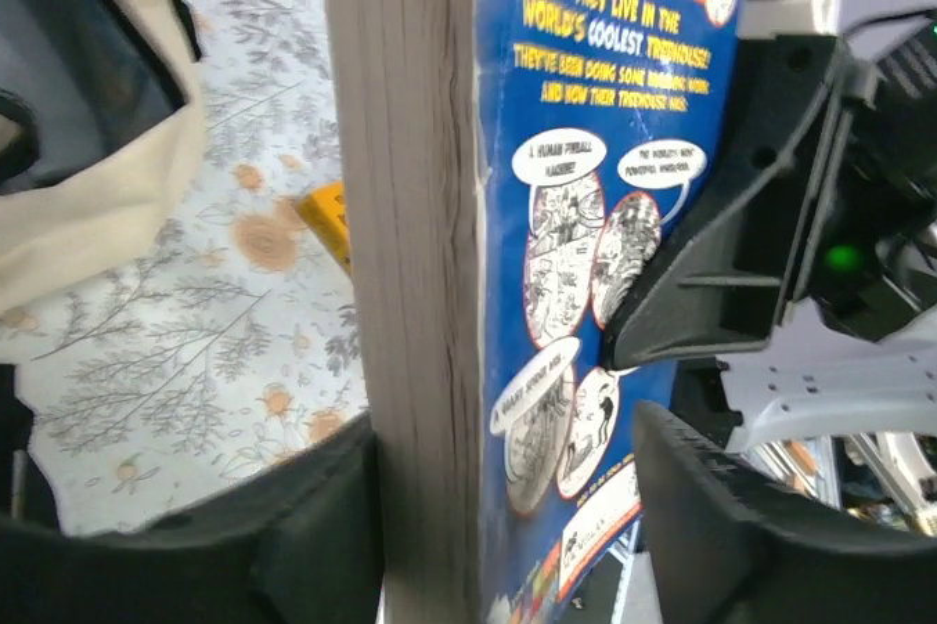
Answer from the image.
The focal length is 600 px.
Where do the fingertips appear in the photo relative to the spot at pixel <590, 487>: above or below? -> above
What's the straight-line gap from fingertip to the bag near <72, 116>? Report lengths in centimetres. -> ~35 cm
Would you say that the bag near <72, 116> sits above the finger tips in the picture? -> yes
